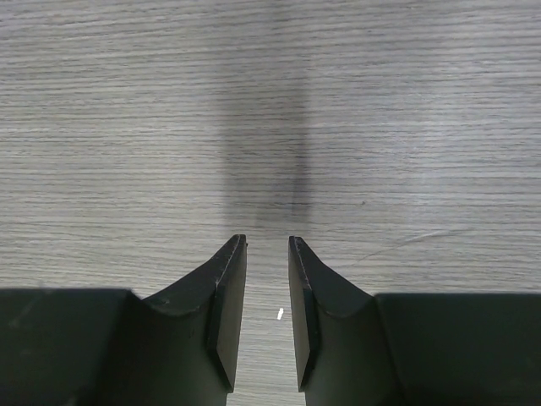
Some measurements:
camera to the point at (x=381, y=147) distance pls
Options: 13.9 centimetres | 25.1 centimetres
13.9 centimetres
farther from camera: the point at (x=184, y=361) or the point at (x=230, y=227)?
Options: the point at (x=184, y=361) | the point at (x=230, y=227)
the point at (x=230, y=227)
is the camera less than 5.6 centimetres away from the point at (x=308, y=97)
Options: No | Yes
No
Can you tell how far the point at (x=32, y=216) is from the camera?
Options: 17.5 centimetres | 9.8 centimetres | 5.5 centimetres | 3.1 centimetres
17.5 centimetres
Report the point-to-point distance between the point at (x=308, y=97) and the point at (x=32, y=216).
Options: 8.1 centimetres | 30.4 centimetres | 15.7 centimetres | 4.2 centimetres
15.7 centimetres
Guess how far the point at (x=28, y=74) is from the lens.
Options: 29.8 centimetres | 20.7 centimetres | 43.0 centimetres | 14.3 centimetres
14.3 centimetres
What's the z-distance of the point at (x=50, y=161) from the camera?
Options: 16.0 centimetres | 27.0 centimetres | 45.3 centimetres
16.0 centimetres
